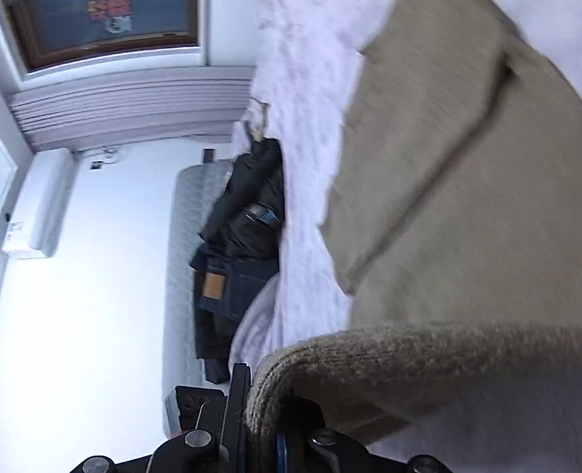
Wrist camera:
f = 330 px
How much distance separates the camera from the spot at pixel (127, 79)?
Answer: 75.5 in
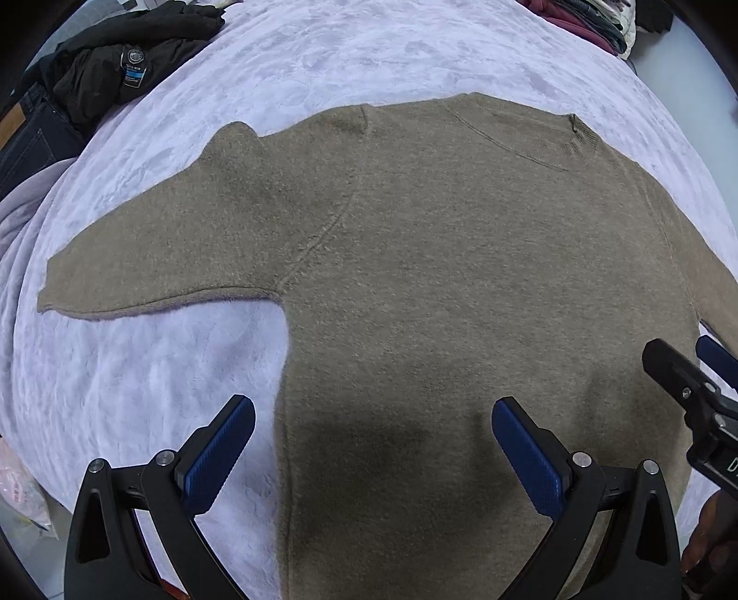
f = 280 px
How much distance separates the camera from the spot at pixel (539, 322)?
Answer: 6.5 in
